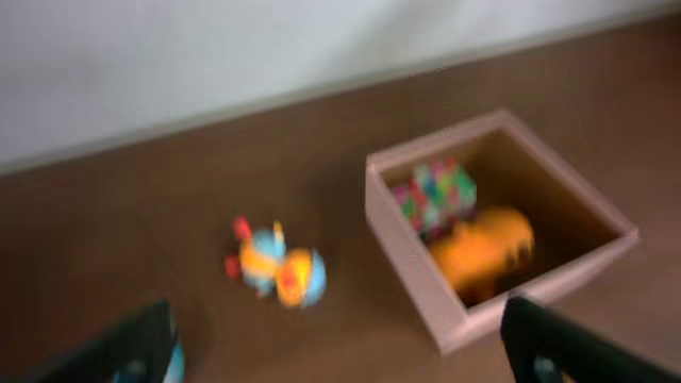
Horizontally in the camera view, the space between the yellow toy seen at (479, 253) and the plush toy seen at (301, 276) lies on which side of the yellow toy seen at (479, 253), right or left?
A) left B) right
A)

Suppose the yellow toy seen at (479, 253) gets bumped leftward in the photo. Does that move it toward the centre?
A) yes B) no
A)

